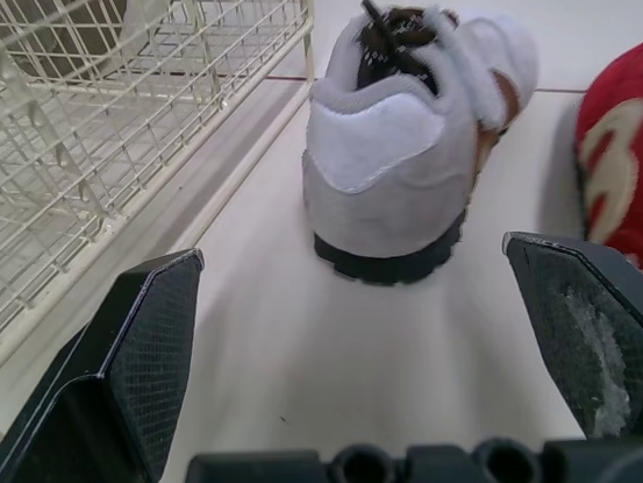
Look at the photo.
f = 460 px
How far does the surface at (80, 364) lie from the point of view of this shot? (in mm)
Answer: about 61 mm
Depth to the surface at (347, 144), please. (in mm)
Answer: about 140 mm
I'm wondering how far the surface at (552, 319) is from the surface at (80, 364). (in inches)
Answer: about 3.2 in
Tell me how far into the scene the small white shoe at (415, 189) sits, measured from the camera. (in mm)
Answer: about 146 mm
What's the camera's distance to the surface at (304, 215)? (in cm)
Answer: about 19.3 cm
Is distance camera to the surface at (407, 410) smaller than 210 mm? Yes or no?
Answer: yes
